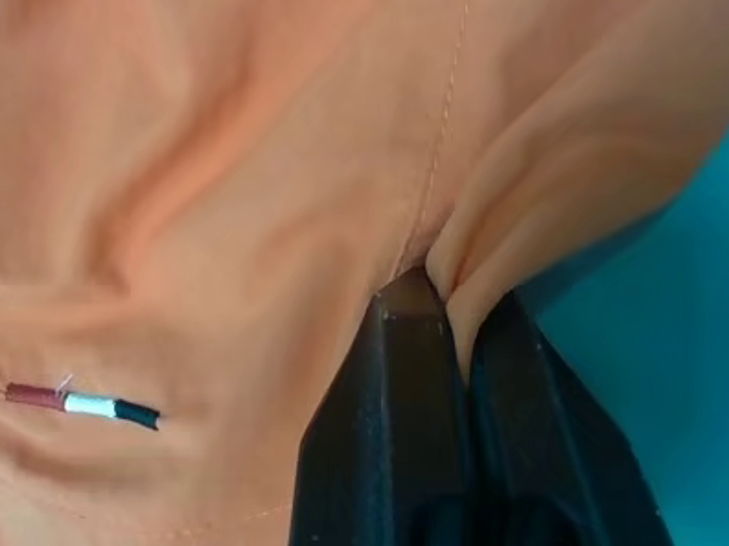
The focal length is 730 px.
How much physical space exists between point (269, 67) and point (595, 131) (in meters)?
0.047

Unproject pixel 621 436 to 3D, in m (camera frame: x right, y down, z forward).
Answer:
(0.024, 0.015, 0.068)

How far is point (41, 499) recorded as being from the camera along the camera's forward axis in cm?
12.5

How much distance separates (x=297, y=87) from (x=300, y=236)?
21 mm

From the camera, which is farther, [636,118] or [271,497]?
[271,497]

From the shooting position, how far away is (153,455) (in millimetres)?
115

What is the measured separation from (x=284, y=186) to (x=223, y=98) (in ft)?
0.057

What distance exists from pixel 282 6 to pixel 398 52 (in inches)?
0.83

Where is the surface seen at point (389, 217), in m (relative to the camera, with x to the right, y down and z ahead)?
(0.003, -0.007, 0.092)

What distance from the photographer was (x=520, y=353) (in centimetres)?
7.2

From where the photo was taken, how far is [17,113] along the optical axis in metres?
0.121

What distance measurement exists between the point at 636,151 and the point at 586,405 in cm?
3.0

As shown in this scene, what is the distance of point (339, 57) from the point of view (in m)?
0.094

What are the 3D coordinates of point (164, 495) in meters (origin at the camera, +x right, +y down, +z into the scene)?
(-0.032, 0.035, 0.115)

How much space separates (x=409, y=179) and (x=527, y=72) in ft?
0.063

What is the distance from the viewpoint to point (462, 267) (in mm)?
83

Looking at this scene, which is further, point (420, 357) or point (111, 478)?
point (111, 478)

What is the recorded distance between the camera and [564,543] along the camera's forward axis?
61 mm

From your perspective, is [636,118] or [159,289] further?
[159,289]

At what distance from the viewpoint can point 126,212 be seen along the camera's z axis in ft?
0.375

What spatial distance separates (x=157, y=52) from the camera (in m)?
0.108
